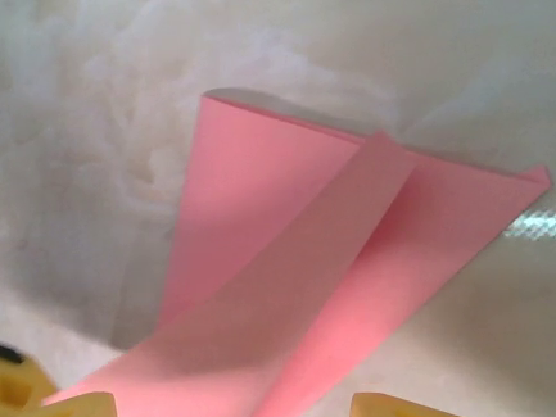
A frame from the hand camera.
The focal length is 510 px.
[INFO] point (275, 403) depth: 5.3 inches.
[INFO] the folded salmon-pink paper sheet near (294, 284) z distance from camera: 4.3 inches.
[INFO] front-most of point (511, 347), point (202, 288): Point (511, 347).
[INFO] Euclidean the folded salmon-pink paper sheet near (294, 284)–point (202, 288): 1.8 inches.
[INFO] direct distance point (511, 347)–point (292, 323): 1.7 inches.
